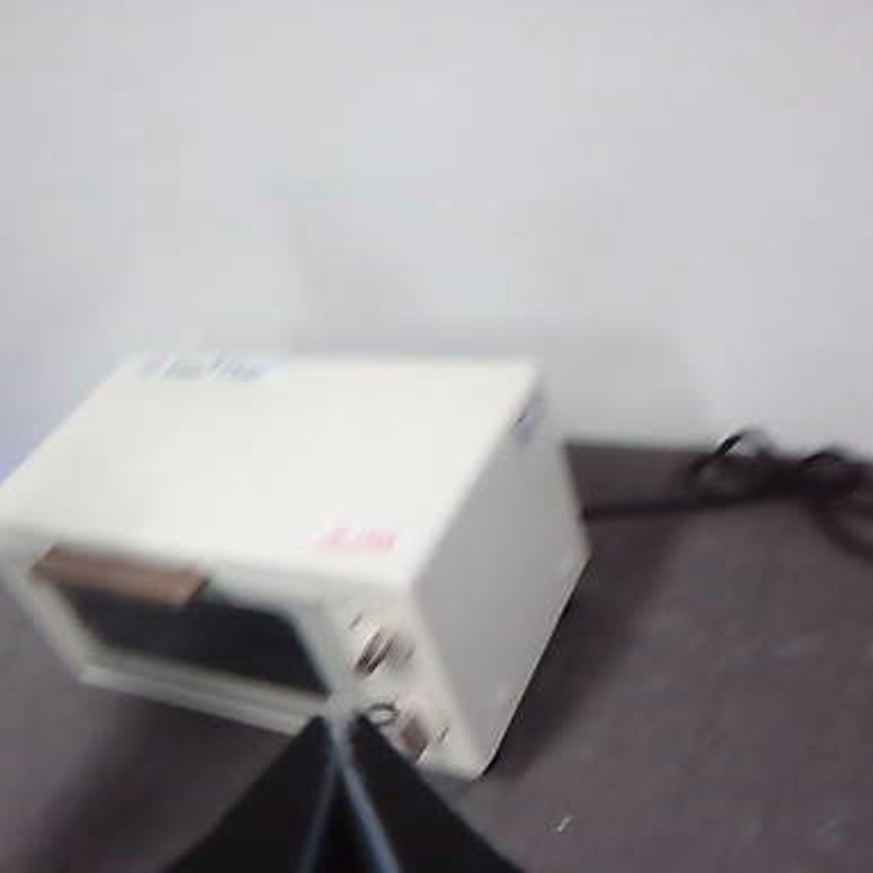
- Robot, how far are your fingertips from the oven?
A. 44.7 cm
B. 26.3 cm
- A.
